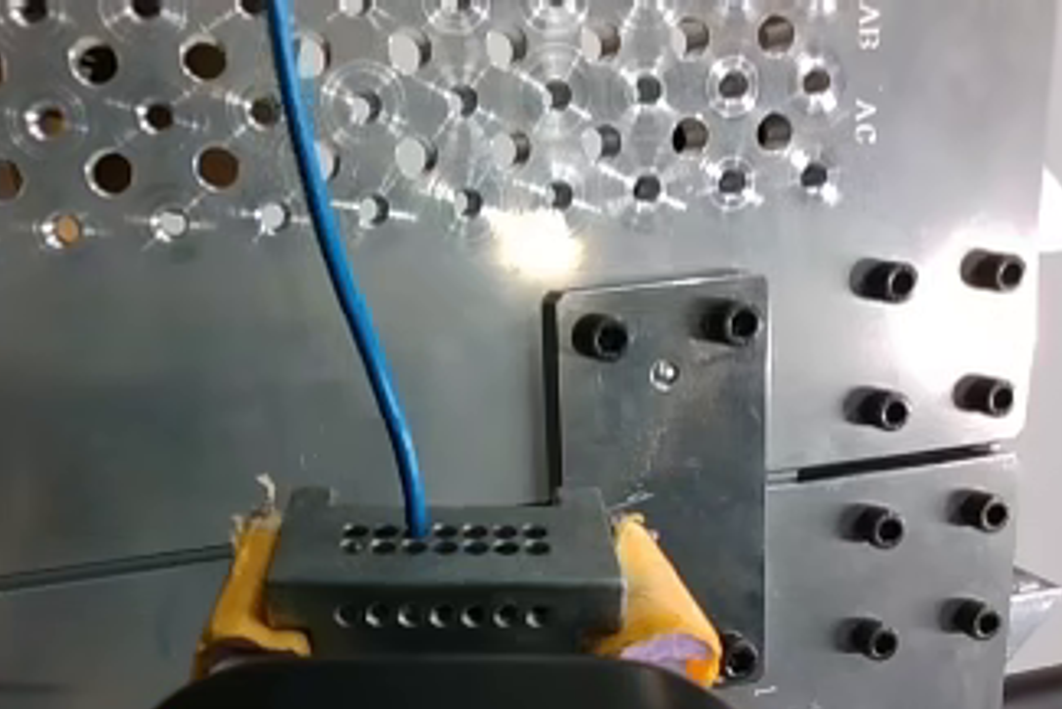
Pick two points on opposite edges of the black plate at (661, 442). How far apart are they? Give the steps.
Real size: about 5.1 cm
Edges: (547, 460), (763, 460)
Size in pixels = 763 - 547 = 216 px
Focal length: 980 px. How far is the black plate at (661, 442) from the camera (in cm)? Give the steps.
Distance from the camera = focal length * real size / size in pixels = 980 * 5.1 / 216 = 23.1 cm
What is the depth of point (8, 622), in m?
0.203
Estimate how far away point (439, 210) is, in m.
0.204
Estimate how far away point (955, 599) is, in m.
0.255
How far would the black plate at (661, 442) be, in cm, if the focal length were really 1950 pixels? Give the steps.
Distance from the camera = focal length * real size / size in pixels = 1950 * 5.1 / 216 = 46.0 cm
